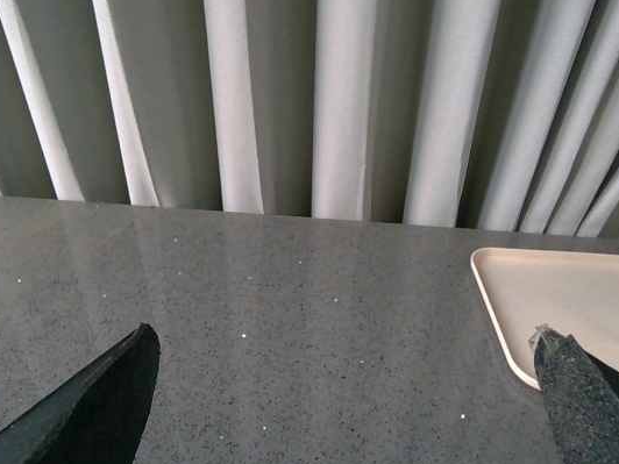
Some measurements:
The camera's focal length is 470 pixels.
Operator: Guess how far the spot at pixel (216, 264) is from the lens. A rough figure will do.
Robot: approx. 0.56 m
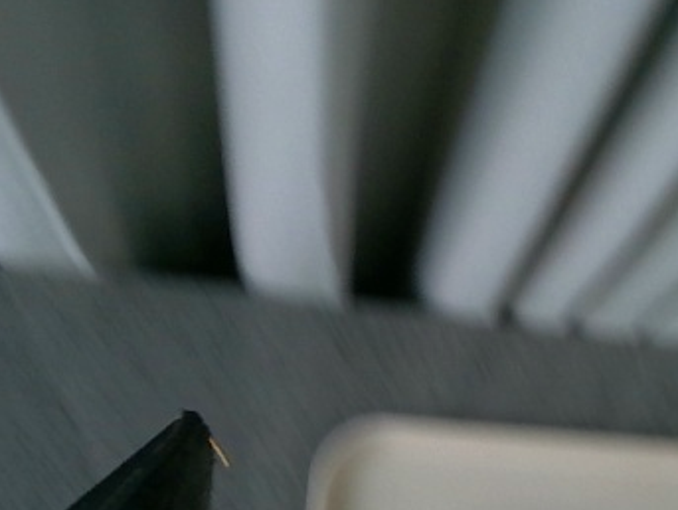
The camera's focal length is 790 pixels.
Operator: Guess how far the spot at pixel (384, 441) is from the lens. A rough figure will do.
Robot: approx. 0.39 m
